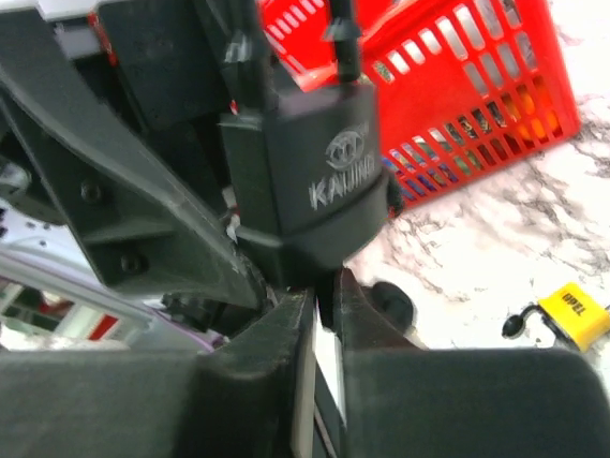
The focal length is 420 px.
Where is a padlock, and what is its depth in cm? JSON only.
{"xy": [577, 320], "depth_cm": 32.3}
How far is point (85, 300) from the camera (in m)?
0.798
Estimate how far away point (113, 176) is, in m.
0.126
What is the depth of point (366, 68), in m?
0.348
